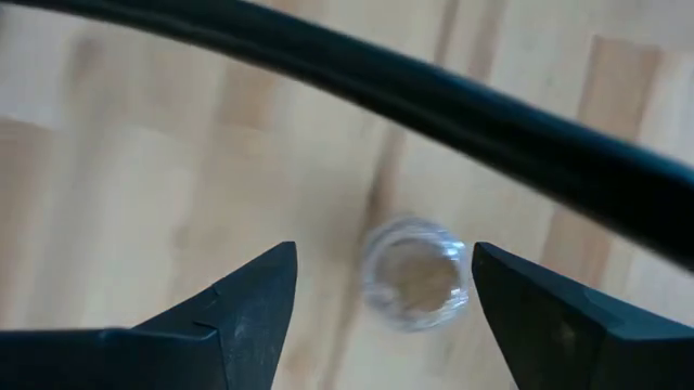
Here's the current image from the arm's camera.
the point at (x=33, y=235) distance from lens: 20 cm.
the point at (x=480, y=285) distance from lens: 10 cm.
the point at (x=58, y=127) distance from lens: 20 cm.
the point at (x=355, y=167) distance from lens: 18 cm.
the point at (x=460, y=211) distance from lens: 18 cm.
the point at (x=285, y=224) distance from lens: 18 cm.
